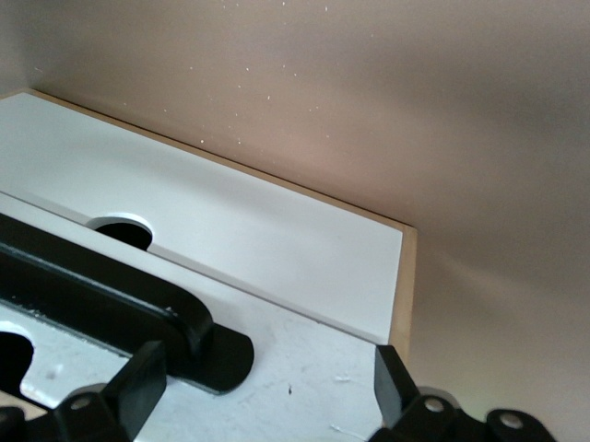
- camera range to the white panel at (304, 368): 0.170 m
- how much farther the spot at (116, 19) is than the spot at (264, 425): 0.087 m
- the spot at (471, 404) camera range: 0.375 m
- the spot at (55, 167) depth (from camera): 0.235 m
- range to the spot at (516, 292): 0.269 m
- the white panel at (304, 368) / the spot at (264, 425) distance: 0.031 m
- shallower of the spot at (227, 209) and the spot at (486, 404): the spot at (227, 209)
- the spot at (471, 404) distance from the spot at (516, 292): 0.177 m
